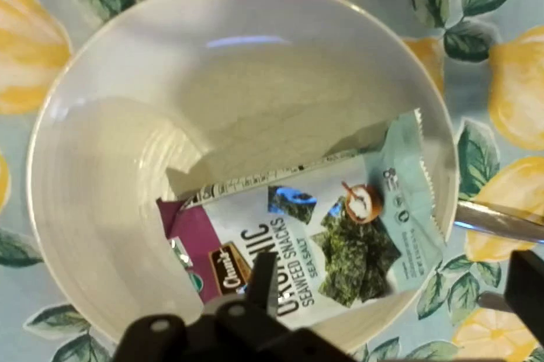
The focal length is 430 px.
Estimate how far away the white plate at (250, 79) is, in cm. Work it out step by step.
True size ~ 20.0 cm
Opposite edges: (29, 208), (426, 74)
Size in pixels = sqrt((426 - 29)**2 + (208 - 74)**2) = 419 px
Distance = focal length * true size / size in pixels = 430 * 20.0 / 419 = 20.5 cm
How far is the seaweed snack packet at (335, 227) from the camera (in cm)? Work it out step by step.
True size ~ 12.3 cm
Opposite edges: (190, 279), (432, 193)
Size in pixels = sqrt((432 - 190)**2 + (279 - 193)**2) = 257 px
Distance = focal length * true size / size in pixels = 430 * 12.3 / 257 = 20.6 cm
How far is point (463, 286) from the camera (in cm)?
30.4
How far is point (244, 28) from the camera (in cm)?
19.7
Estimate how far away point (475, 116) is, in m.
0.26
